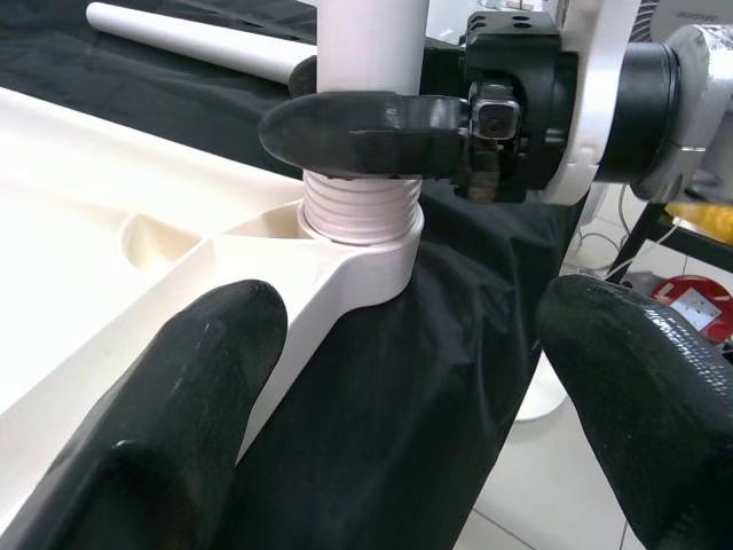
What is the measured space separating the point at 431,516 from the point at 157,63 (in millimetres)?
396

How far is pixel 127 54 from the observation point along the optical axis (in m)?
0.397

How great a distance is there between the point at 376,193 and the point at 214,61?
29.6 centimetres

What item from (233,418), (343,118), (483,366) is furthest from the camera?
(483,366)

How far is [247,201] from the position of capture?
8.73 inches

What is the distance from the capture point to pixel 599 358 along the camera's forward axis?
0.255 ft

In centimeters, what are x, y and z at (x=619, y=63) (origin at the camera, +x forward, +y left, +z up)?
(13.4, -7.0, 5.9)

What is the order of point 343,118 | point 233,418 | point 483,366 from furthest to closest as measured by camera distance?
point 483,366, point 343,118, point 233,418

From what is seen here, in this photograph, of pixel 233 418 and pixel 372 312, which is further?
pixel 372 312

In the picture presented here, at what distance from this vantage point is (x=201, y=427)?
6.2cm

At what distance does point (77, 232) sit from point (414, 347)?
0.159m

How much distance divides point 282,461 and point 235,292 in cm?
9.2

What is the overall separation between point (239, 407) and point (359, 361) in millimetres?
120

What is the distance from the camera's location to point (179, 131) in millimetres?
312

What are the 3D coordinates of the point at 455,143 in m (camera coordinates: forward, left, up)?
(0.143, -0.025, 0.038)

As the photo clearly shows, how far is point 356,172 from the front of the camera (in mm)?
155

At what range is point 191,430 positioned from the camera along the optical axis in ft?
0.198

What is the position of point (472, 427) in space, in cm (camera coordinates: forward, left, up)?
(19.1, -4.0, -6.5)

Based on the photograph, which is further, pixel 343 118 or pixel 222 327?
pixel 343 118

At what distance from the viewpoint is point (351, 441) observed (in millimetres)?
165

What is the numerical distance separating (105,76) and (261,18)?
22.7cm

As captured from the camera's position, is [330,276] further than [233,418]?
Yes

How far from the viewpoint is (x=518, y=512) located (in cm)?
82.9
